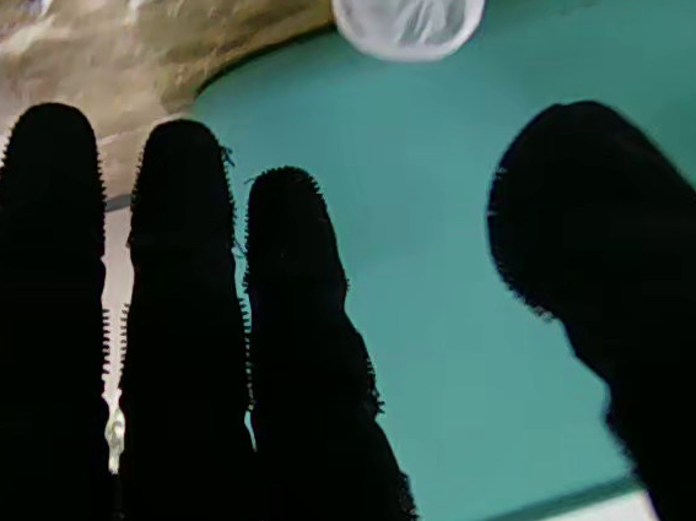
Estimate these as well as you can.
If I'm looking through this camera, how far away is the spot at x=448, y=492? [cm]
Relative to the camera, the spot at x=448, y=492 sits at a depth of 20.5 centimeters.
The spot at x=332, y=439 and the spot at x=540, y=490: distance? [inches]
The direct distance between the spot at x=332, y=439 and the spot at x=540, y=490 works out to 5.2 inches.
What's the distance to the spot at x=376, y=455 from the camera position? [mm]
The distance from the camera to the spot at x=376, y=455 is 97 millimeters.
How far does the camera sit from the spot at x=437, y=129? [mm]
Measured from the camera, the spot at x=437, y=129 is 213 millimeters away.
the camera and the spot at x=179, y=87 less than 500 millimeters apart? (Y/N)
Y
